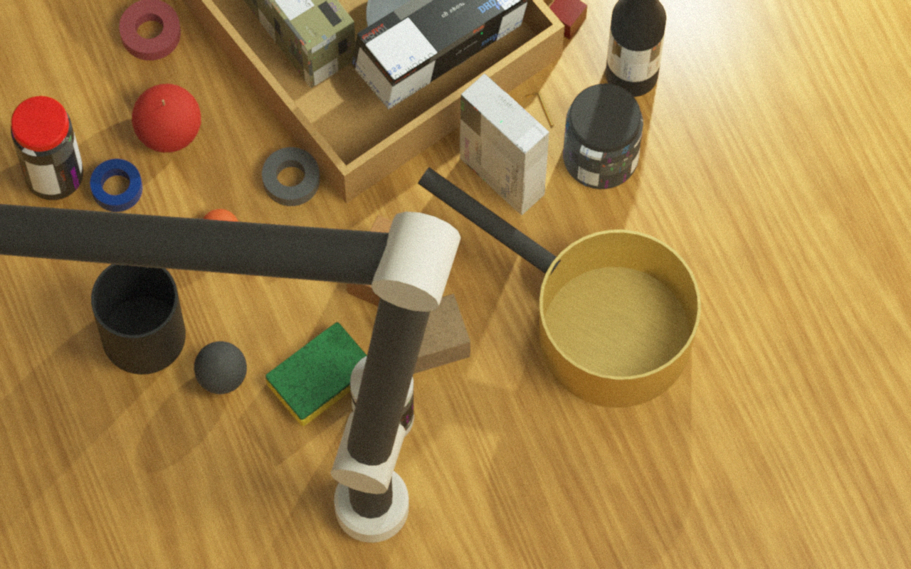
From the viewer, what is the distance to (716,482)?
3354 millimetres

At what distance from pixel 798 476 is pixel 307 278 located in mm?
848

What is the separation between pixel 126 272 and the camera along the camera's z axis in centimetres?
335.4

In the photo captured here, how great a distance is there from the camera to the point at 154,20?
11.665ft

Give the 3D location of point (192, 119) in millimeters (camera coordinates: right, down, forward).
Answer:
(-287, -181, 3450)

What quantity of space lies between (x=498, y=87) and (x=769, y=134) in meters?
0.35

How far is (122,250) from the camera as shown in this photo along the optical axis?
276.2 centimetres

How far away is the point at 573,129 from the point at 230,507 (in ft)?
1.79

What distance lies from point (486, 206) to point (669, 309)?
0.23 m

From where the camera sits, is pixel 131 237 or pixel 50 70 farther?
pixel 50 70

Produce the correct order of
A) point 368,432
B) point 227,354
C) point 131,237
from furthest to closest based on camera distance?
point 227,354 → point 368,432 → point 131,237

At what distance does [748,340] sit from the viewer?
3.42 m

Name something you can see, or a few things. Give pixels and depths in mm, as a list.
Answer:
- pot [602, 306]: 3425 mm

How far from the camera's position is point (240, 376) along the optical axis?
11.011ft

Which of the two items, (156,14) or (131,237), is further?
(156,14)

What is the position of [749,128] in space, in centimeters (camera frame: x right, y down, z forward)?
(32.7, -17.3, 350.9)

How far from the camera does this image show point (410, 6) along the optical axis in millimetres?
3415

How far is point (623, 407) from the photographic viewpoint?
3.38 metres
